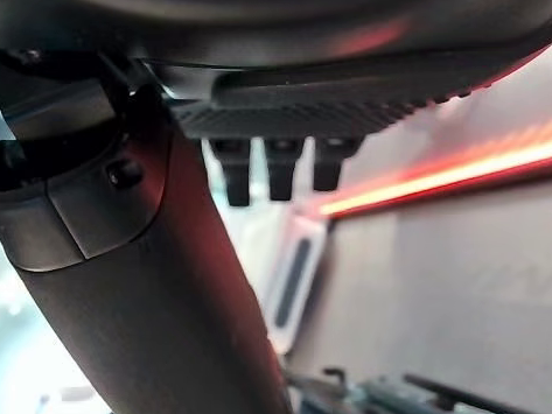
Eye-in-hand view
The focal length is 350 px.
(1) What depth would a depth sensor at the camera report for the spot at [77, 292]? Round it.
Solution: roughly 0.07m
(2) How far does the camera sit from the spot at [542, 337]? Round it.
Solution: roughly 0.66m
(3) Which one is more in the foreground, the spot at [447, 281] or the spot at [321, 117]?
Solution: the spot at [321, 117]
(4) Give me the depth of the spot at [258, 336]. Round it.
Solution: roughly 0.09m
(5) In the actual world, the spot at [377, 100] is how far from the spot at [77, 292]? Round it.
Solution: roughly 0.07m
(6) what depth is the spot at [458, 238] at
Round it.
Solution: roughly 0.92m
(7) Give the depth of the spot at [377, 100] relative to the camera. Round it.
Solution: roughly 0.07m
